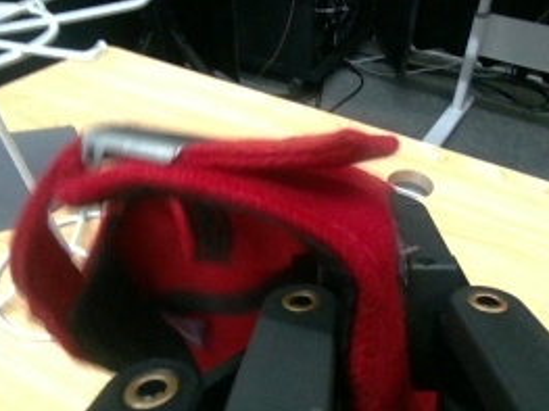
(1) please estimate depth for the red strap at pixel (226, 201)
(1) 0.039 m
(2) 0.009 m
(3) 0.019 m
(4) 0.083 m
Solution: 4
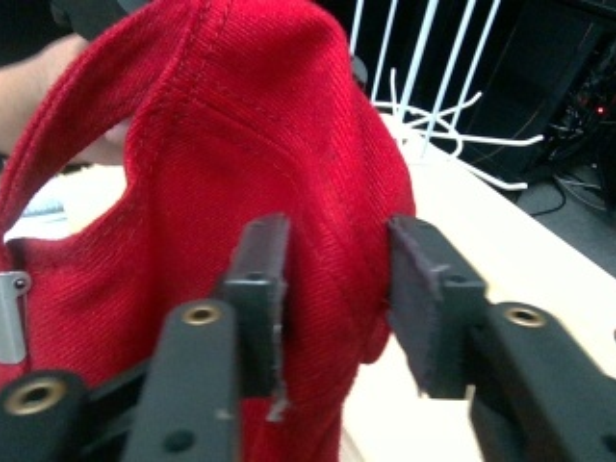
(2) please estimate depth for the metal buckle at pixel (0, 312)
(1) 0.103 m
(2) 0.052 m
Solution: 1
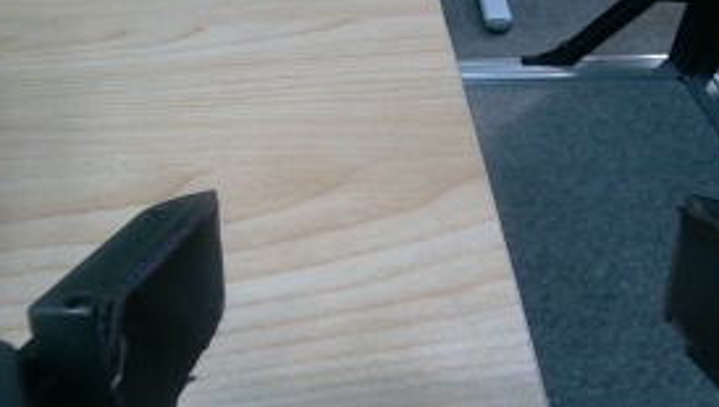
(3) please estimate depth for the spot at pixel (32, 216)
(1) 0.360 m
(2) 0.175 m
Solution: 2
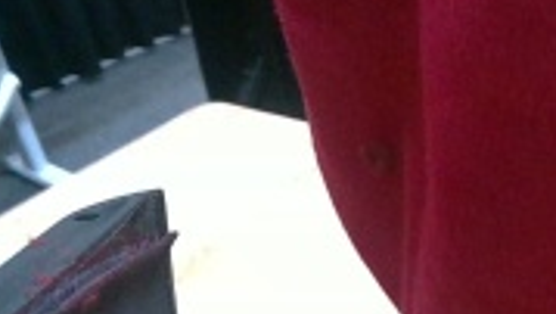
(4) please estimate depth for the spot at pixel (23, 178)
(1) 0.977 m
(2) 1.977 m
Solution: 2
